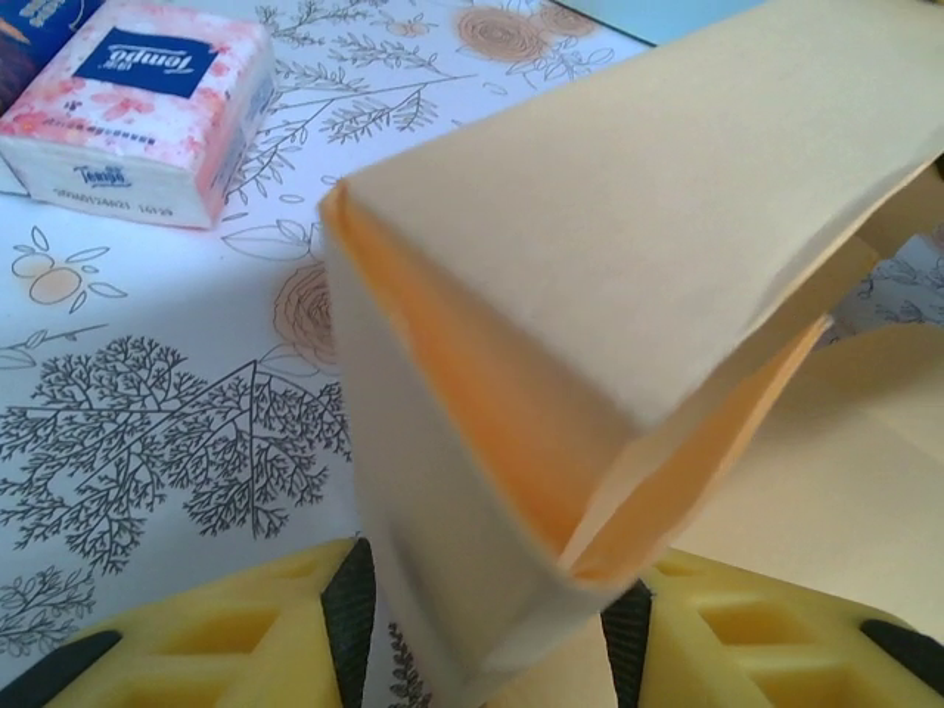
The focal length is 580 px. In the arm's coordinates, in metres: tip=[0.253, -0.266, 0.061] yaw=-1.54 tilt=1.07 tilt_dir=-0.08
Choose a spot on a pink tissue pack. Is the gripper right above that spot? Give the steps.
Pink tissue pack: pixel (136, 126)
Spot straight below the gripper: (488, 565)
Error right in the picture ≈ -0.094 m
Error up in the picture ≈ 0.115 m
Picture right, in the arm's axes = (cos(yaw), sin(yaw)) = (cos(-1.54), sin(-1.54)) = (0.031, -1.000)
Picture up, in the arm's axes = (-sin(yaw), cos(yaw)) = (1.000, 0.031)
Move = error right × picture right + error up × picture up = -0.094 × (0.031, -1.000) + 0.115 × (1.000, 0.031) = (0.112, 0.098) m
New position = tip + move = (0.253, -0.266) + (0.112, 0.098) = (0.365, -0.168) m
Length of the move = √(0.112² + 0.098²) = 0.149 m
Lined up (within 0.02 m)? 0.149 ≥ 0.02, so no
